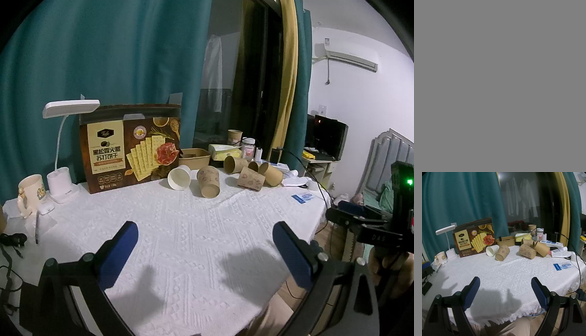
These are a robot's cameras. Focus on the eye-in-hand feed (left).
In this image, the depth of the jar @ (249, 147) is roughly 78.1cm.
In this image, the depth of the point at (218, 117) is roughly 146.4cm.
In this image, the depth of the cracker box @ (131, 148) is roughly 44.5cm.
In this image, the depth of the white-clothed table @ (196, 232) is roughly 33.1cm.
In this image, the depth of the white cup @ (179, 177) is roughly 49.3cm.
